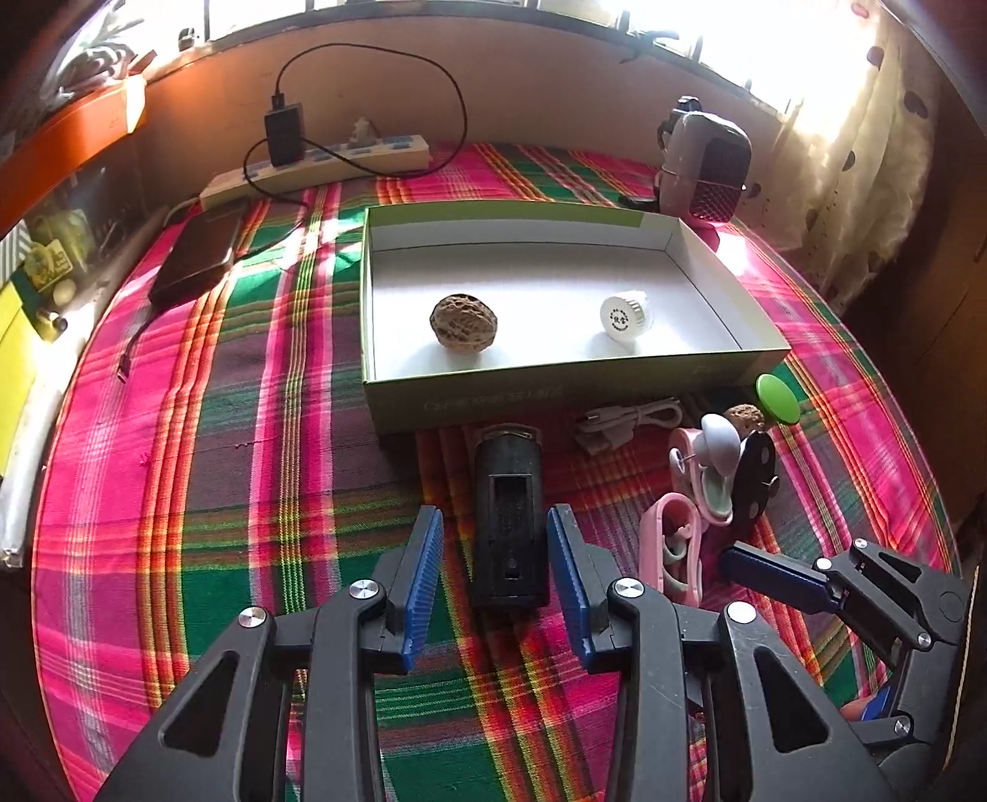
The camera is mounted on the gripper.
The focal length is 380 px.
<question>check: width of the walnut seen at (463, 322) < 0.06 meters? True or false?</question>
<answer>true</answer>
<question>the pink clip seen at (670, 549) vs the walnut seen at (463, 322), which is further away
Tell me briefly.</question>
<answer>That would be the walnut.</answer>
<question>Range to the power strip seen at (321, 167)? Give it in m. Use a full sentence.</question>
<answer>The camera is 0.294 meters from the power strip seen at (321, 167).</answer>
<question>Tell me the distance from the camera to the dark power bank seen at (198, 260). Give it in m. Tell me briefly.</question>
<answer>Looks like 0.204 meters.</answer>
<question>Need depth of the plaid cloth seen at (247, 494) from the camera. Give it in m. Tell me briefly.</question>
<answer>Roughly 0.134 meters.</answer>
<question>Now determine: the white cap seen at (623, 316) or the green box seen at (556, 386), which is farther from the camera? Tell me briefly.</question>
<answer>The white cap is the more distant one.</answer>
